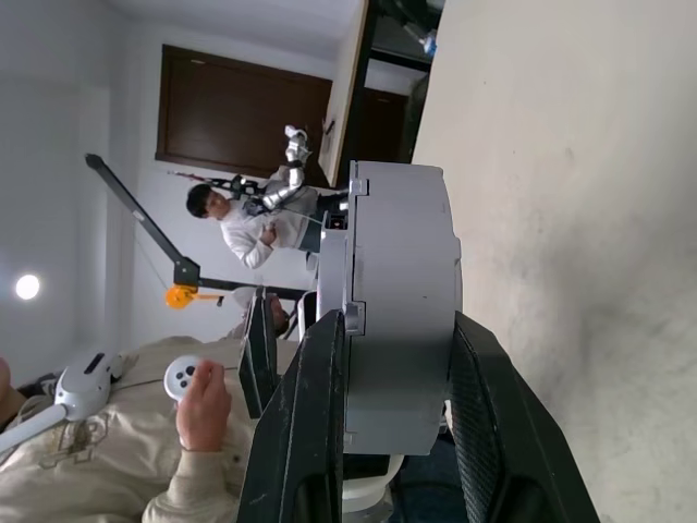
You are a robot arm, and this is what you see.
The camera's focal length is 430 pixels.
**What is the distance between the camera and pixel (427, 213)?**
Roughly 4.1 inches from the viewpoint.

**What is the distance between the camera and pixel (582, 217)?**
Roughly 8.8 inches from the viewpoint.

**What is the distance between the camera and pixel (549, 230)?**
Roughly 9.8 inches from the viewpoint.

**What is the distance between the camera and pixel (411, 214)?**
Roughly 4.1 inches from the viewpoint.

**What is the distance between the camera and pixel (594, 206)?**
Roughly 8.5 inches from the viewpoint.

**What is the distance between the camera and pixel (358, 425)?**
Roughly 4.0 inches from the viewpoint.

